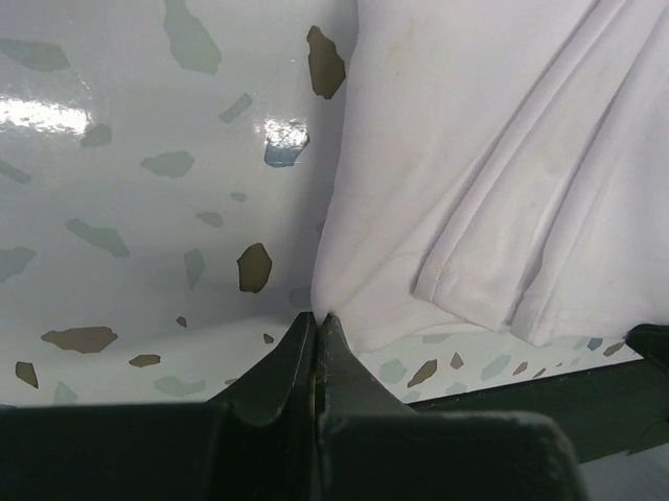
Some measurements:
Query: Give the depth of the spot at pixel (121, 193) relative to the camera. Tell me briefly.
Result: About 4.6 inches.
Query: From the camera, how far is the cloth at pixel (470, 177)? Tell me briefly.
Result: Roughly 5.9 inches from the viewpoint.
Query: Is the spot at pixel (260, 31) less than 2 inches from the camera?
Result: no
Query: From the spot at pixel (313, 57), how far is the cloth at pixel (470, 177)? Tell me briefly.
Result: Around 2.8 inches, point to point.
